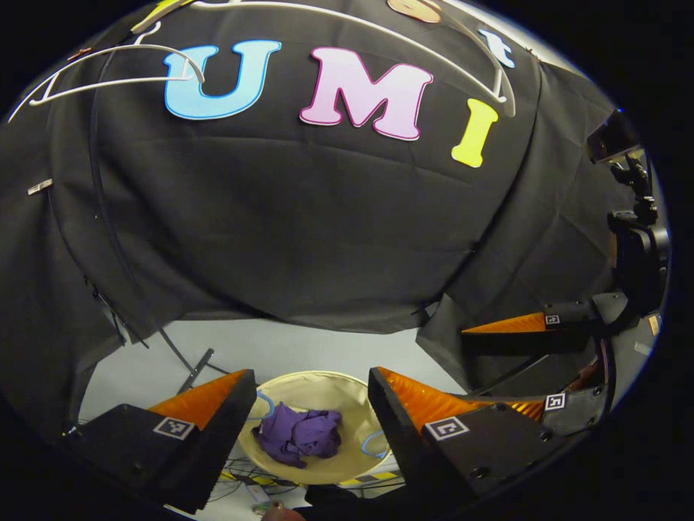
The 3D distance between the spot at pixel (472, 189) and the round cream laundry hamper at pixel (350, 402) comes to 88.6 cm.
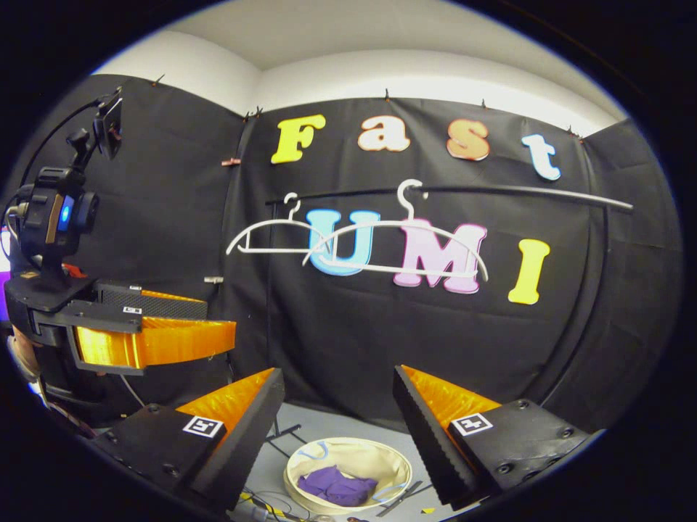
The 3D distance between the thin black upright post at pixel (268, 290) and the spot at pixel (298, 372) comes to 54.5 cm.
